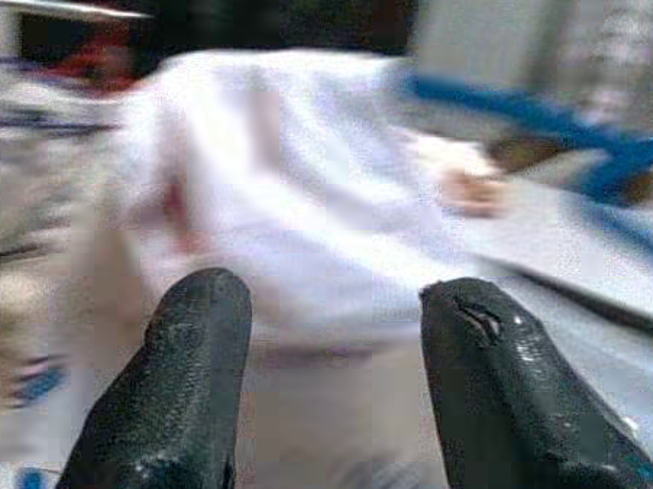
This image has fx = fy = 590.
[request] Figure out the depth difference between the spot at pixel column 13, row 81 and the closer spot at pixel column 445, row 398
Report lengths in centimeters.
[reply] The spot at pixel column 13, row 81 sits 73.0 cm further back.
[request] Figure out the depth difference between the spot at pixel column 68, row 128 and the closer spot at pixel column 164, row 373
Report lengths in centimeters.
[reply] The spot at pixel column 68, row 128 sits 76.1 cm further back.
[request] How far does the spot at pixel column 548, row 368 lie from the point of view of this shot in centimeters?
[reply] 7.1 cm.
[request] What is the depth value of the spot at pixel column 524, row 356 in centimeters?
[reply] 7.3 cm or so.
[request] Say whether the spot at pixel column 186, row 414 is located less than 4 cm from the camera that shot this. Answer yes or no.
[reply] No.
